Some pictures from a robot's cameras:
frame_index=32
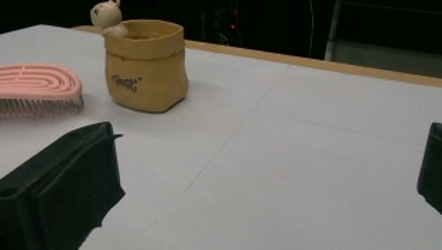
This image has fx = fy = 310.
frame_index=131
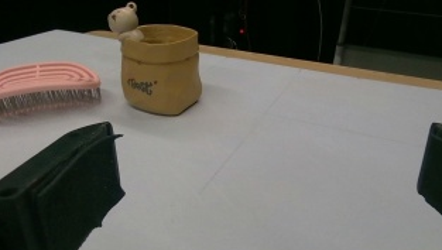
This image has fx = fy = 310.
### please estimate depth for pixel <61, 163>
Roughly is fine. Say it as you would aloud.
Seven centimetres

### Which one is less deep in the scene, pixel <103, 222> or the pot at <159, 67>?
Pixel <103, 222>

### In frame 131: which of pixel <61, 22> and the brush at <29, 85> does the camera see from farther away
Pixel <61, 22>

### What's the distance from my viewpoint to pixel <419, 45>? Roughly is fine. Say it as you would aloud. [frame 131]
One hundred forty-seven centimetres

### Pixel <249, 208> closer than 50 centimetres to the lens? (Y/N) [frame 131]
Y

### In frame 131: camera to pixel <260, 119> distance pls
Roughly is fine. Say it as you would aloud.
Thirty-two centimetres

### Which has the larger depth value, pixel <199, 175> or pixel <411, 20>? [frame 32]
Pixel <411, 20>

